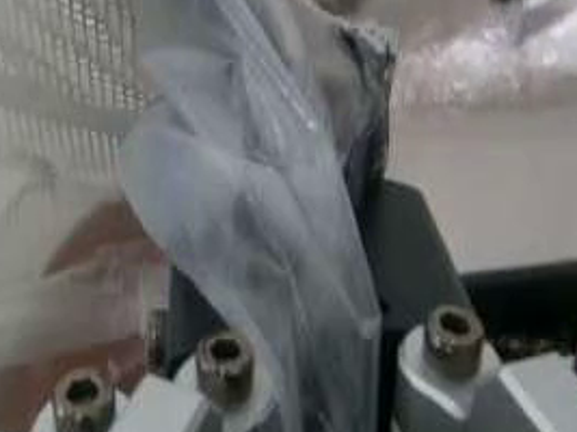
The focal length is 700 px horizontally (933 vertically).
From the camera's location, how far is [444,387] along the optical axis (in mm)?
97

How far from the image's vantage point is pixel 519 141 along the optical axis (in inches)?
20.52

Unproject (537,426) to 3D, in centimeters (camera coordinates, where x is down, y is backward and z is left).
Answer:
(1.7, -8.0, -2.6)

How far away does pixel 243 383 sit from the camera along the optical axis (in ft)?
0.301

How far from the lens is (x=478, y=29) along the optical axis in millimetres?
433

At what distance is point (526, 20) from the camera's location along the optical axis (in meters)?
0.411

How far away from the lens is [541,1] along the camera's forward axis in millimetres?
402

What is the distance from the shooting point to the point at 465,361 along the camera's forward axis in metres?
0.098

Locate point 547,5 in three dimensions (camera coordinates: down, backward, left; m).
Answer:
(-0.087, -0.400, -0.141)

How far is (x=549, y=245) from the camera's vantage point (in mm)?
557

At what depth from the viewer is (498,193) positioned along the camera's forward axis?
0.545 m
